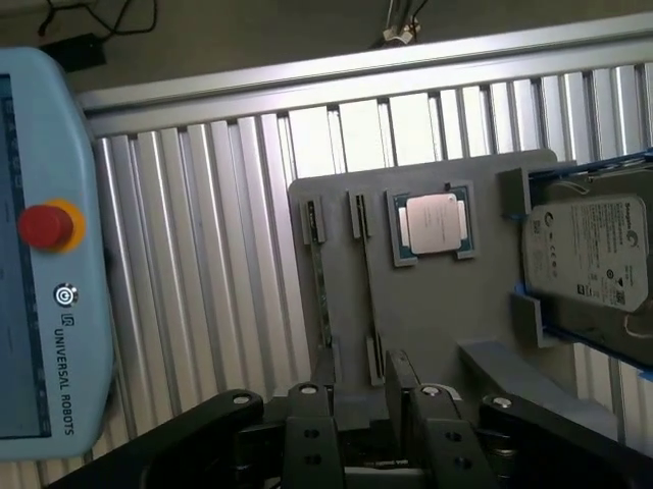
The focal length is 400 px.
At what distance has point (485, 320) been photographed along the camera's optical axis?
1.027ft

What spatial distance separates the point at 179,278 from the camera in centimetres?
32.4

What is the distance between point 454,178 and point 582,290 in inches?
4.67

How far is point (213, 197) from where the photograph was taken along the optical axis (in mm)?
319

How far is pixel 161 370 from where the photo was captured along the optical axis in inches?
12.82

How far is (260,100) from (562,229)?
0.234m

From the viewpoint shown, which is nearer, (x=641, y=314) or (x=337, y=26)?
(x=641, y=314)

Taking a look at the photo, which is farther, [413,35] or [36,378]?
[413,35]

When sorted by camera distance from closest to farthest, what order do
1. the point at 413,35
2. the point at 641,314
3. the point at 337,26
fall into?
the point at 641,314 → the point at 413,35 → the point at 337,26

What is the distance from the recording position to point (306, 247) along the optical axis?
317mm

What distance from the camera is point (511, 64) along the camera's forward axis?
310 mm

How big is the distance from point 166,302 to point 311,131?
0.587ft

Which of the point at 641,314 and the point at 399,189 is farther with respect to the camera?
the point at 399,189

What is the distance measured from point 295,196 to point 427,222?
0.102 metres

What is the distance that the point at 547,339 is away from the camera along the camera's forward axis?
0.276m

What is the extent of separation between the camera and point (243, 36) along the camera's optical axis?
114.8 cm

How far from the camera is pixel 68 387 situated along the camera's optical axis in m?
0.288

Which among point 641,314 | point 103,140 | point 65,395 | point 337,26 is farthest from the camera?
point 337,26

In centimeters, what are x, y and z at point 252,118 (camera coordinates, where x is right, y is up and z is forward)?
(-5.7, 10.3, 31.5)

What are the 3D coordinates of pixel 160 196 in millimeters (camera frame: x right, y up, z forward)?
(-132, 42, 319)

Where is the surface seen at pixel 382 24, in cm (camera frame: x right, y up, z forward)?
(16.0, 63.8, 113.1)

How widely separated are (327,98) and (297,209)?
0.090m

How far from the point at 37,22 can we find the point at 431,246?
1417 millimetres
